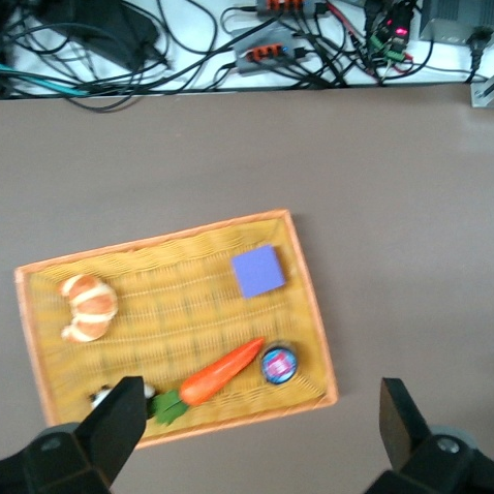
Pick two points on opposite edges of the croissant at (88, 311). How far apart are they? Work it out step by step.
Actual size ≈ 9.7 cm
Edge pixels: (87, 274), (90, 341)
Size in the image = sqrt((90 - 87)^2 + (341 - 274)^2) = 67 px
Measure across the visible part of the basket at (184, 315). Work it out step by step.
Actual size ≈ 40.4 cm
Edge pixels: (33, 367), (316, 304)
Size in the image = sqrt((316 - 33)^2 + (367 - 304)^2) = 290 px
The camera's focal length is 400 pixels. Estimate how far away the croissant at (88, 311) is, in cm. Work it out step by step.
Depth = focal length * actual size / size in the image = 400 * 9.7 / 67 = 57.9 cm
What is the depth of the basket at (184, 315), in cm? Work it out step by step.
Depth = focal length * actual size / size in the image = 400 * 40.4 / 290 = 55.7 cm
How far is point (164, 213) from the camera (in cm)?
62.9
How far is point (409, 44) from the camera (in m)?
0.653
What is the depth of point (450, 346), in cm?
63.2
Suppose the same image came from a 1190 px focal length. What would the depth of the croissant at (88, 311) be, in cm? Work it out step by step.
Depth = focal length * actual size / size in the image = 1190 * 9.7 / 67 = 172.3 cm
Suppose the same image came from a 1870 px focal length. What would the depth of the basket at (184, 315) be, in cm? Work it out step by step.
Depth = focal length * actual size / size in the image = 1870 * 40.4 / 290 = 260.5 cm
